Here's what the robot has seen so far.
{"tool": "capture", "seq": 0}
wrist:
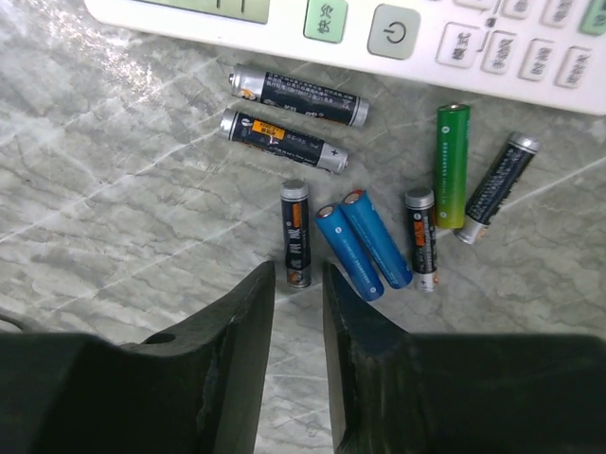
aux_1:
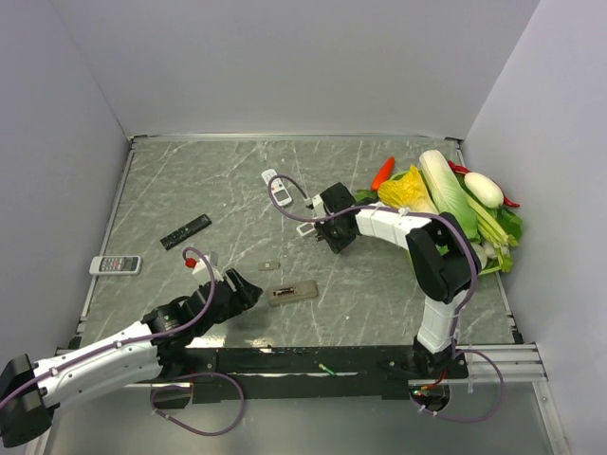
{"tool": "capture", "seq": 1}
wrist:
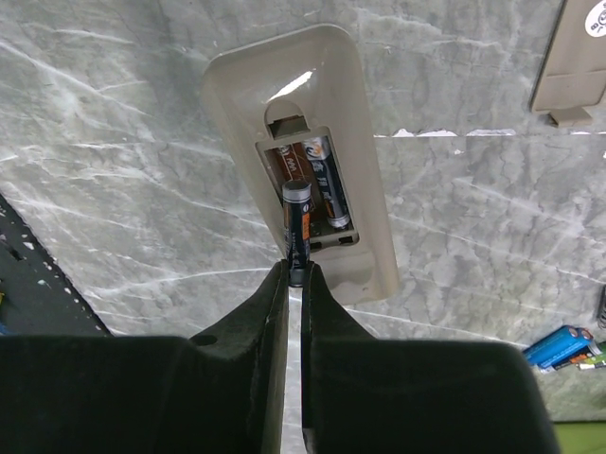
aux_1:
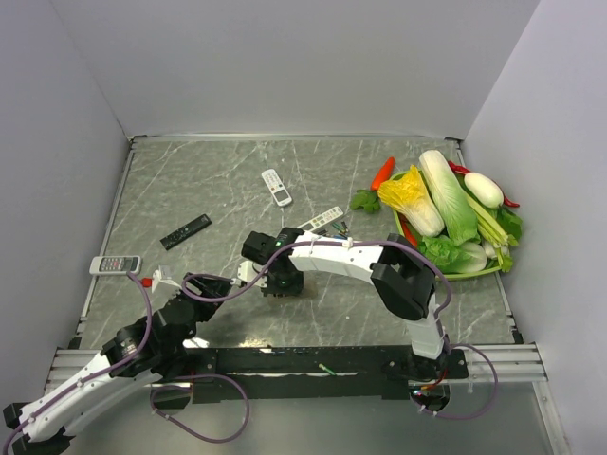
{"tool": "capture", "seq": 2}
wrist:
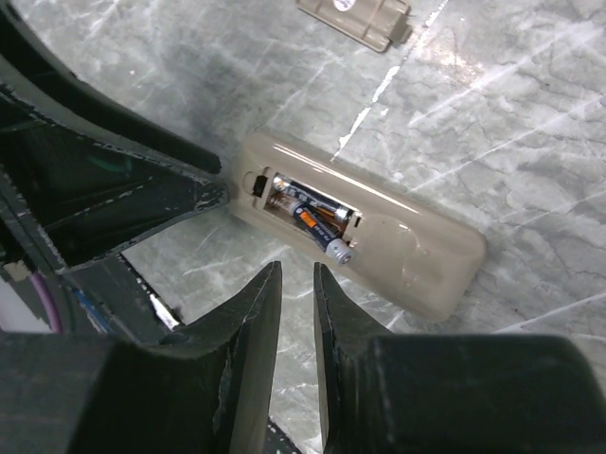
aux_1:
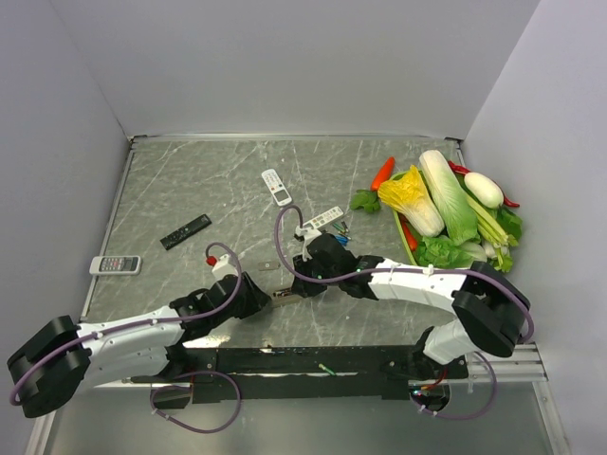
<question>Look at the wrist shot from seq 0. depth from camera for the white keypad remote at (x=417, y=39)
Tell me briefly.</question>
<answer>Around 0.096 m.</answer>
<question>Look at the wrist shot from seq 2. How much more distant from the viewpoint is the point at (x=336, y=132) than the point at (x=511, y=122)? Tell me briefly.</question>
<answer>It's 0.034 m farther away.</answer>
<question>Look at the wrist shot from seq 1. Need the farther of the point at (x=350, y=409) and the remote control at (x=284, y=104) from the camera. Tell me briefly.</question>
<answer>That's the remote control at (x=284, y=104).</answer>
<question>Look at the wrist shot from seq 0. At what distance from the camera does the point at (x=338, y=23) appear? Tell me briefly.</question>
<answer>Around 0.094 m.</answer>
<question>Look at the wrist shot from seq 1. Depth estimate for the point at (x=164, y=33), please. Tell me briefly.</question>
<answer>0.115 m from the camera.</answer>
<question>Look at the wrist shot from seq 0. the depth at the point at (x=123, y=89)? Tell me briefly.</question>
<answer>Approximately 0.118 m.</answer>
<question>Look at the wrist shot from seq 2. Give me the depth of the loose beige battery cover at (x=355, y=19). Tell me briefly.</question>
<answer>It's about 0.179 m away.</answer>
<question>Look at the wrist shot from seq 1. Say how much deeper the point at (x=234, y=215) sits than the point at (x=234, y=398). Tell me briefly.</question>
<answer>Around 0.118 m, I think.</answer>
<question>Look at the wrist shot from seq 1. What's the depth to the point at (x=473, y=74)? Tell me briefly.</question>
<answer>Approximately 0.124 m.</answer>
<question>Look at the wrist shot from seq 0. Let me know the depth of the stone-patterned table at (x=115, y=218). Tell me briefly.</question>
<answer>Around 0.139 m.</answer>
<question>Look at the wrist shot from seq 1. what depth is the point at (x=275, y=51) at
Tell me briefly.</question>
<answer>Estimated at 0.104 m.</answer>
